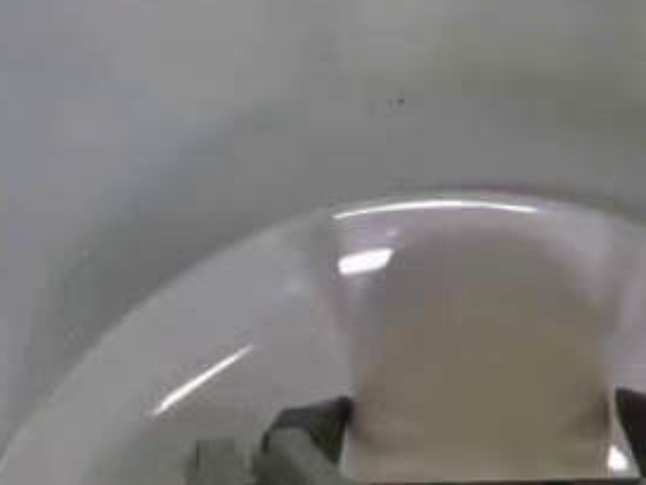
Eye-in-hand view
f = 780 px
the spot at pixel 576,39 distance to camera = 260 mm
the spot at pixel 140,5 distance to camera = 288 mm
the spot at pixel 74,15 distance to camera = 291 mm
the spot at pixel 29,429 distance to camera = 254 mm
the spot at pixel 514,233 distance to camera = 238 mm
